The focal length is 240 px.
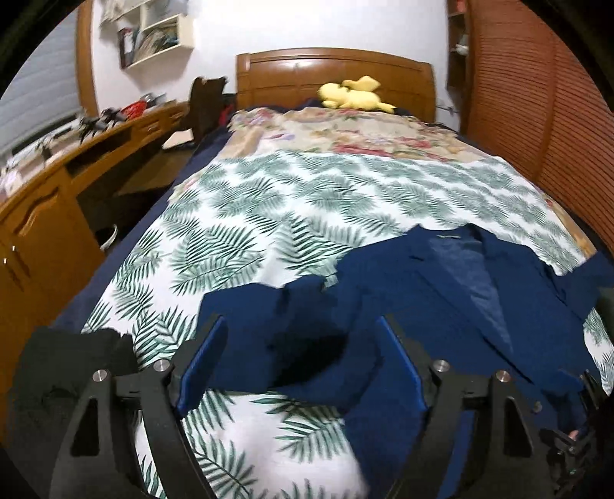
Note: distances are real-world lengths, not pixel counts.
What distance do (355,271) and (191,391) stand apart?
266 millimetres

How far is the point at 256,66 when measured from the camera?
3.810ft

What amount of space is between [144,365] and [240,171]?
573mm

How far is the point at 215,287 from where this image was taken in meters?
0.309

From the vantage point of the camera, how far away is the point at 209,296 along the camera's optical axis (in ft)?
0.913

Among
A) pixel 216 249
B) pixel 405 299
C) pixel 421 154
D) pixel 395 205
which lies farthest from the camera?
pixel 421 154

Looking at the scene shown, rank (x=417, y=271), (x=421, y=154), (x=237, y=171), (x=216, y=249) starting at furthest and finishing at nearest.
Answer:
(x=421, y=154), (x=237, y=171), (x=216, y=249), (x=417, y=271)

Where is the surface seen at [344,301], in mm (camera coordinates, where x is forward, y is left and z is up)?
(263, -48, -47)

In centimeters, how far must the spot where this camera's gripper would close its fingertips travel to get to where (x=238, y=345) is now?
12.2

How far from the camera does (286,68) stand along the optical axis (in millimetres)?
1176

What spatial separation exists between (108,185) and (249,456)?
123.1 cm

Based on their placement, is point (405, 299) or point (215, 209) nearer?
point (405, 299)

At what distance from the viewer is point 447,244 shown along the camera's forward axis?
0.359m

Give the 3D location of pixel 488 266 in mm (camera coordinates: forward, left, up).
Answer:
(314, -320, -12)

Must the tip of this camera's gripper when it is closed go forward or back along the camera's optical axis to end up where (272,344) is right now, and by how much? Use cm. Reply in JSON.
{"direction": "forward", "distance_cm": 8.9}

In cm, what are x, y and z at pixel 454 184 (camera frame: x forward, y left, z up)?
(56.0, -44.5, 21.7)

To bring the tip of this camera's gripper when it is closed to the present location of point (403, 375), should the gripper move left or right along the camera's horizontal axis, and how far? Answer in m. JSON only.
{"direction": "right", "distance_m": 0.037}

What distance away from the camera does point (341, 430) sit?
0.176m

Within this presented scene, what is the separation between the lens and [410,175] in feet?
1.952

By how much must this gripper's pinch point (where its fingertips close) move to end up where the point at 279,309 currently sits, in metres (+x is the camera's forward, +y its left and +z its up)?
(0.114, 0.022, -0.017)

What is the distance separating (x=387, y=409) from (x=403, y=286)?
0.165m

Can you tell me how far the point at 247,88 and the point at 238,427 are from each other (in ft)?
5.560

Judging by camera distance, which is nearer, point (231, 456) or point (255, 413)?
point (231, 456)

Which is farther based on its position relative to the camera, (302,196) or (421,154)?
(421,154)

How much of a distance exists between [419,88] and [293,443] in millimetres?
1908

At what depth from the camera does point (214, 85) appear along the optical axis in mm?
861

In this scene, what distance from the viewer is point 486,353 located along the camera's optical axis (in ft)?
0.664
